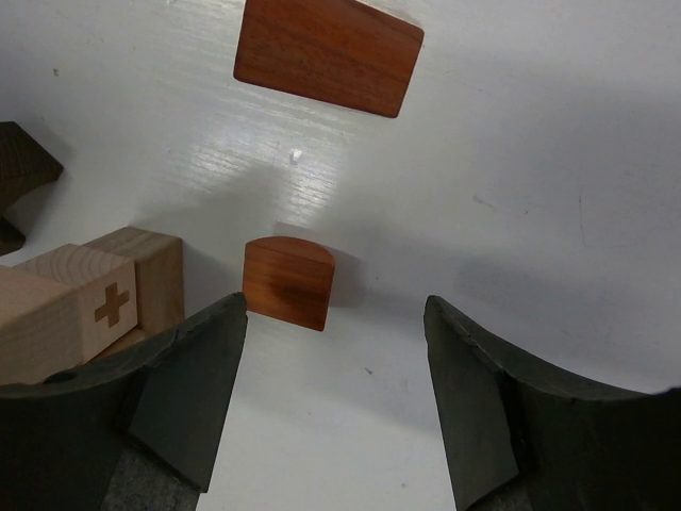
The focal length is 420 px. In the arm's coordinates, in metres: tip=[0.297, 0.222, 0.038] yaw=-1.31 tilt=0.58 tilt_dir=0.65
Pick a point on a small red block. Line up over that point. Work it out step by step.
Small red block: at (287, 282)
Spot straight below the gripper: (352, 276)
Error right in the image ~ -0.021 m
Error up in the image ~ 0.003 m
Image right, in the arm's axes = (cos(yaw), sin(yaw)) = (cos(-1.31), sin(-1.31)) = (0.258, -0.966)
Image up, in the arm's axes = (-sin(yaw), cos(yaw)) = (0.966, 0.258)
Move = error right * image right + error up * image up = -0.021 * (0.258, -0.966) + 0.003 * (0.966, 0.258) = (-0.003, 0.021) m
Goal = tip + move = (0.297, 0.222) + (-0.003, 0.021) = (0.294, 0.243) m
Distance to move = sqrt((-0.003)**2 + 0.021**2) = 0.021 m
Lined up to begin with (within 0.02 m)? 0.021 >= 0.02, so no
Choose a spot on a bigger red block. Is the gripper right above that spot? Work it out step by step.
Bigger red block: at (328, 55)
Spot straight below the gripper: (352, 276)
Error right in the image ~ -0.001 m
Error up in the image ~ 0.081 m
Image right, in the arm's axes = (cos(yaw), sin(yaw)) = (cos(-1.31), sin(-1.31)) = (0.258, -0.966)
Image up, in the arm's axes = (-sin(yaw), cos(yaw)) = (0.966, 0.258)
Move = error right * image right + error up * image up = -0.001 * (0.258, -0.966) + 0.081 * (0.966, 0.258) = (0.078, 0.022) m
Goal = tip + move = (0.297, 0.222) + (0.078, 0.022) = (0.375, 0.244) m
Distance to move = sqrt(0.078**2 + 0.022**2) = 0.081 m
Lined up (within 0.02 m)? 0.081 >= 0.02, so no
